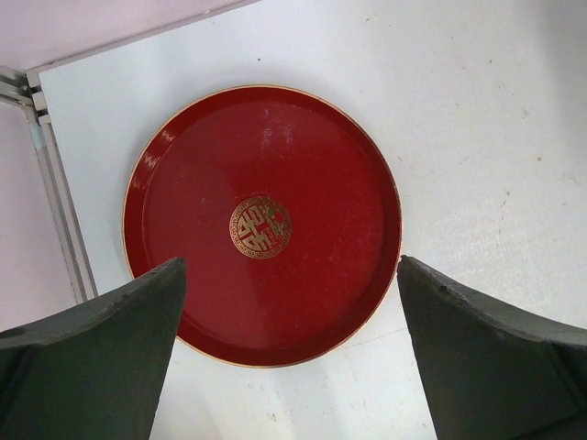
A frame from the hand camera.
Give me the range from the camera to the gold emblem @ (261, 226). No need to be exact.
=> I'd say 16 in.
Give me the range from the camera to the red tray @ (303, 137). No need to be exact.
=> I'd say 15 in.
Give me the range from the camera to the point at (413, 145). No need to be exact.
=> I'd say 15 in.
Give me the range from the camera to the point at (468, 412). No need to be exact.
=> I'd say 4 in.
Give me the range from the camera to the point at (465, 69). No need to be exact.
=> I'd say 15 in.
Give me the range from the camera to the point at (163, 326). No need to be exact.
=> I'd say 5 in.
